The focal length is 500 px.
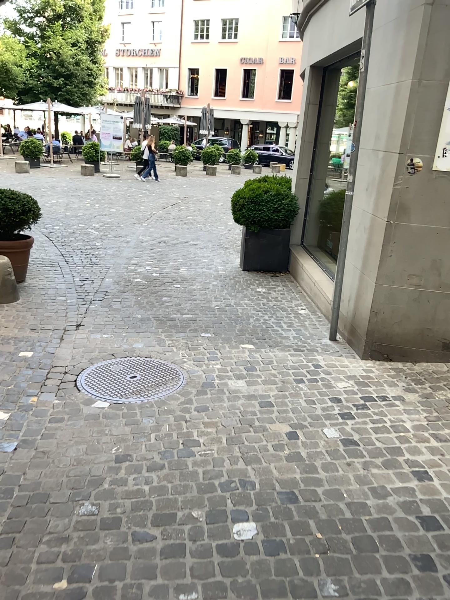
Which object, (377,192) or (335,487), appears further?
(377,192)

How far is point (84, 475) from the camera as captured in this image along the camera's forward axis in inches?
91.6

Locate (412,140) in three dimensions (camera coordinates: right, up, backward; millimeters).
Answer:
(1277, 1036, -3398)

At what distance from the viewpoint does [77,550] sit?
1893 millimetres

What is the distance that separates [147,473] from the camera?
2.36 meters

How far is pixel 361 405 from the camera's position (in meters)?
3.06

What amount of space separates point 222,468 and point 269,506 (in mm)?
333

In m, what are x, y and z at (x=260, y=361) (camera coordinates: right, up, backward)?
(0.27, -0.50, -3.72)

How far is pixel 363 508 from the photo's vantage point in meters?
2.16

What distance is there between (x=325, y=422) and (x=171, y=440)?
0.89 m

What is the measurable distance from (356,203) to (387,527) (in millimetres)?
2592

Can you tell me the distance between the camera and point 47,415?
9.33 ft

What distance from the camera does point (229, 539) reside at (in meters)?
1.97

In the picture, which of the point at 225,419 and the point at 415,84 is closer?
the point at 225,419

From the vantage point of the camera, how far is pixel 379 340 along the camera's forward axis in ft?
12.6

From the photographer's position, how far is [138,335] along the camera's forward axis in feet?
13.6

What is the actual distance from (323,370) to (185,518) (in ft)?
5.82

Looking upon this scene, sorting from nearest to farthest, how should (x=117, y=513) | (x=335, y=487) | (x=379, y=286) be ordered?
(x=117, y=513), (x=335, y=487), (x=379, y=286)

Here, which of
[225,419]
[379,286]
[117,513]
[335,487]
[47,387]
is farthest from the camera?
[379,286]

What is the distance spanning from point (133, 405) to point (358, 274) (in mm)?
1996

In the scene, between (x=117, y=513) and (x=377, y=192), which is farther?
(x=377, y=192)

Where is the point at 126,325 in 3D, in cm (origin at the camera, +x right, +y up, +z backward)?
(-84, -28, -433)

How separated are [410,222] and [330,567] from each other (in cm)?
246
